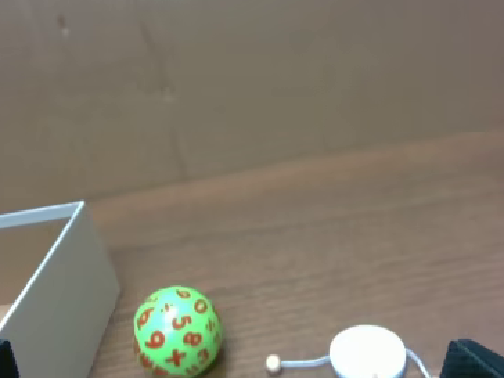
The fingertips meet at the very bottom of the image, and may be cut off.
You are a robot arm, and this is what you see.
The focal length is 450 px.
Where does the green numbered ball sit laterally compared with the fingertips? left 3.0 cm
What's the spacing between the jaw tips and the little rattle drum? 24.3 cm
Tell me the along-axis distance from the gripper's tips to the green numbered ball. 16.6 cm
